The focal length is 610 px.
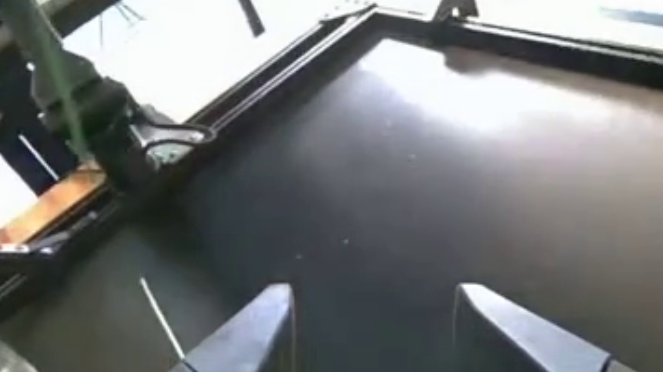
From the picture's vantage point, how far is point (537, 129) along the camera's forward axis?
1.791 feet

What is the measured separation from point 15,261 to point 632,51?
2.079 feet

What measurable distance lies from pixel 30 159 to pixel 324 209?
626 millimetres

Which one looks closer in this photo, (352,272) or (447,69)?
(352,272)

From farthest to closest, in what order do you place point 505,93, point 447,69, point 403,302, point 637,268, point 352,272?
point 447,69
point 505,93
point 352,272
point 403,302
point 637,268

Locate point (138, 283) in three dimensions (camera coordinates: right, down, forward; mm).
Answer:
(-188, 96, 587)

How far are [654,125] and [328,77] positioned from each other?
382mm

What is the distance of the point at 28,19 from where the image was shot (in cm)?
57.7

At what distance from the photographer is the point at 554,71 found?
1.970ft

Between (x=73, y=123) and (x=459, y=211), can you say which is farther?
(x=73, y=123)

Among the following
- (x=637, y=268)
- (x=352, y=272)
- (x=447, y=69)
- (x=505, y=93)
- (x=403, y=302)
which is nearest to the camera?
(x=637, y=268)

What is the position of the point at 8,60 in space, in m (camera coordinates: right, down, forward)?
(-0.500, -0.194, 0.938)

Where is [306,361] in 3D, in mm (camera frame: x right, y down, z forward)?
(-19, 131, 445)

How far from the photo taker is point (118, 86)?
0.63m

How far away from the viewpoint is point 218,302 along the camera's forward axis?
52.5 centimetres

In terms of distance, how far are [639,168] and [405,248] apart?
19.2cm

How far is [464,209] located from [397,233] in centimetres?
5.9

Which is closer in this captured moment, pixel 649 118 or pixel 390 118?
pixel 649 118

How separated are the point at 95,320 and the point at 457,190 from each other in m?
0.36

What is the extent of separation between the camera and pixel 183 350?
49.9cm

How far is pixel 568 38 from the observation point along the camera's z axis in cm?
60.2

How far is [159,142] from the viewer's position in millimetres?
709

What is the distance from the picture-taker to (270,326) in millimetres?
83
